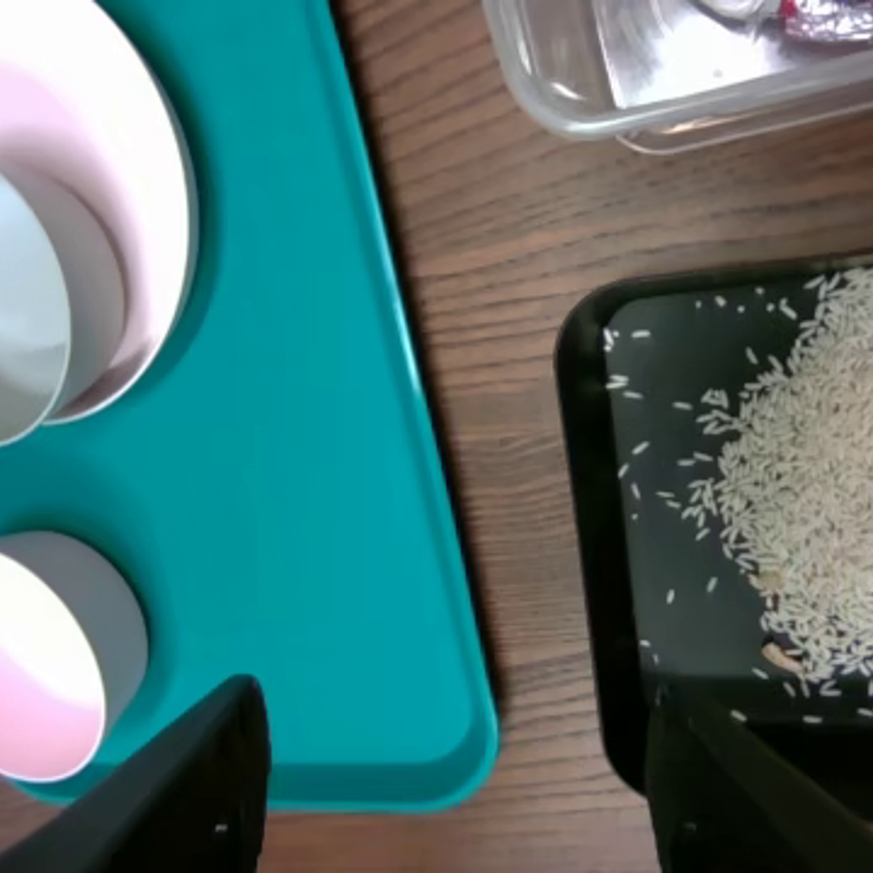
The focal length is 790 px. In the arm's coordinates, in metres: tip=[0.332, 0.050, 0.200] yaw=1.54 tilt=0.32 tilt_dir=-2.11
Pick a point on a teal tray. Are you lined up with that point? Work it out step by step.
Teal tray: pixel (248, 483)
Where the gripper would land: (616, 383)
Error right in the picture ~ -0.156 m
Error up in the picture ~ -0.057 m
Picture right, in the arm's axes = (cos(yaw), sin(yaw)) = (cos(1.54), sin(1.54)) = (0.031, 1.000)
Picture up, in the arm's axes = (-sin(yaw), cos(yaw)) = (-1.000, 0.031)
Move = error right * picture right + error up * picture up = -0.156 * (0.031, 1.000) + (-0.057) * (-1.000, 0.031) = (0.052, -0.158) m
Goal = tip + move = (0.332, 0.050) + (0.052, -0.158) = (0.384, -0.108) m
Length of the move = sqrt(0.052**2 + (-0.158)**2) = 0.166 m
Lined up (within 0.02 m)? 0.166 >= 0.02, so no
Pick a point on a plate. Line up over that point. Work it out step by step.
Plate: pixel (15, 76)
Where the gripper would land: (616, 383)
Error right in the picture ~ -0.251 m
Error up in the picture ~ 0.112 m
Picture right, in the arm's axes = (cos(yaw), sin(yaw)) = (cos(1.54), sin(1.54)) = (0.031, 1.000)
Picture up, in the arm's axes = (-sin(yaw), cos(yaw)) = (-1.000, 0.031)
Move = error right * picture right + error up * picture up = -0.251 * (0.031, 1.000) + 0.112 * (-1.000, 0.031) = (-0.120, -0.248) m
Goal = tip + move = (0.332, 0.050) + (-0.120, -0.248) = (0.212, -0.198) m
Length of the move = sqrt((-0.120)**2 + (-0.248)**2) = 0.276 m
Already lined up (within 0.02 m)? 0.276 >= 0.02, so no
